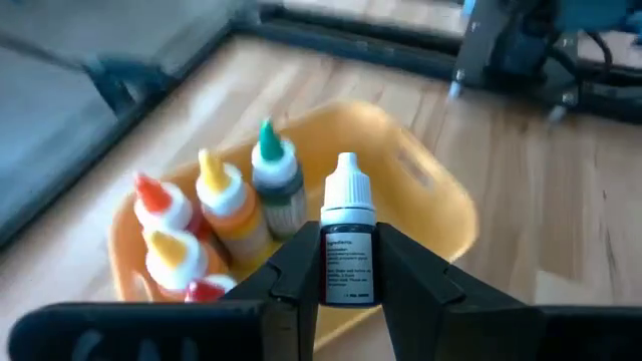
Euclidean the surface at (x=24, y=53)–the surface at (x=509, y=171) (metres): 3.27
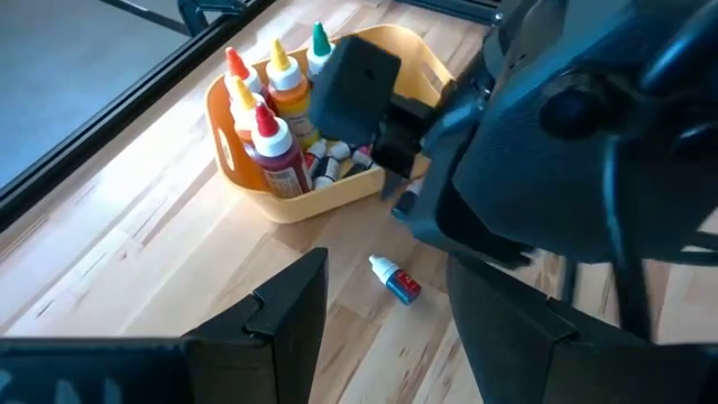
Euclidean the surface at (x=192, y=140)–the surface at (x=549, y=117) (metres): 0.40
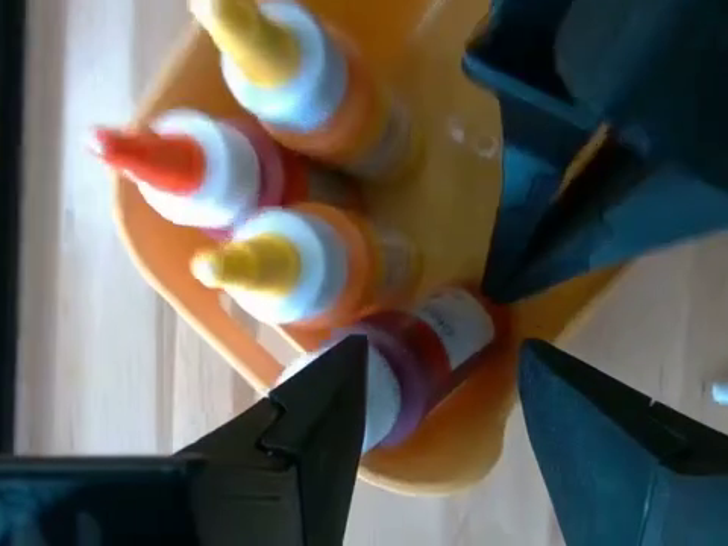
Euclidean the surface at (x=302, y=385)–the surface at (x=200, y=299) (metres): 0.08
